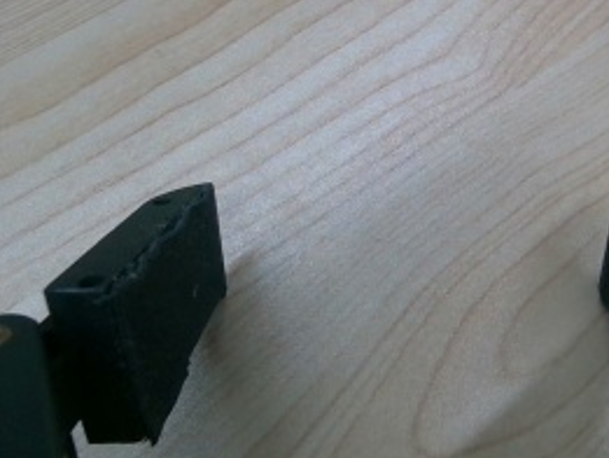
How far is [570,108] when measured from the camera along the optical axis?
113 millimetres

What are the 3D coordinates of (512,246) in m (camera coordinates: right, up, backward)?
(0.044, -0.004, -0.102)

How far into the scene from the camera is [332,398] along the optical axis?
0.312 feet

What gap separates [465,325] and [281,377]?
0.037 meters

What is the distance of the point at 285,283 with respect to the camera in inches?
4.14

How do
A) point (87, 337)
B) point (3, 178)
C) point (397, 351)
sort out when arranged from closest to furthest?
point (87, 337) → point (397, 351) → point (3, 178)

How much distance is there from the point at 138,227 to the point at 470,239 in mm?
64

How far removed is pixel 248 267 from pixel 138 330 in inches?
1.53

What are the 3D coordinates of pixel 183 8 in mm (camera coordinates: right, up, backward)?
(-31, 58, -139)

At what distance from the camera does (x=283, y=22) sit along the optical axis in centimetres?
13.3

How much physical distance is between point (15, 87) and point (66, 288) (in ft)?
0.291

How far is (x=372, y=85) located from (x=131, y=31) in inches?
2.52

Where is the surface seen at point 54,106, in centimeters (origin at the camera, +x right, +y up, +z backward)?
(-5.8, 2.9, -13.0)

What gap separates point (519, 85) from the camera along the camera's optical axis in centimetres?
11.8

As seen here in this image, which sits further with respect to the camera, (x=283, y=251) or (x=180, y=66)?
(x=180, y=66)

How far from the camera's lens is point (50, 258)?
0.373ft

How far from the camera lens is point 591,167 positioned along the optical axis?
10.7 centimetres

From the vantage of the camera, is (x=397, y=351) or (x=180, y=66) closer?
(x=397, y=351)

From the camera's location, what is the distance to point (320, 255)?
0.107 metres

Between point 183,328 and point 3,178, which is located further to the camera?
point 3,178

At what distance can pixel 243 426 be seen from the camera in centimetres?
9.5

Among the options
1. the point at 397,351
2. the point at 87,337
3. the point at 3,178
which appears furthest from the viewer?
the point at 3,178

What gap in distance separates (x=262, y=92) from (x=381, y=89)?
1.13 inches
